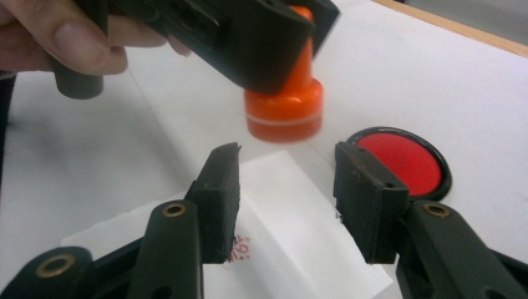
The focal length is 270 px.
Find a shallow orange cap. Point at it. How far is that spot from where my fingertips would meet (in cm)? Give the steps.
Where the fingertips would meet: at (285, 164), depth ≈ 11.2 cm
Shallow orange cap: at (283, 113), depth ≈ 8.1 cm
Ahead = object depth − fingertip depth = 8.1 − 11.2 = -3.1 cm
Right of the fingertips ≈ -0.3 cm
Down from the fingertips ≈ -1.7 cm
Total distance = √(ahead² + right² + down²) = √((-3.1)² + (-0.3)² + (-1.7)²) = 3.5 cm
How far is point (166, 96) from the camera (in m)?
0.247
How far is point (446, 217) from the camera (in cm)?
6.5
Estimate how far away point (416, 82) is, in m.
0.269
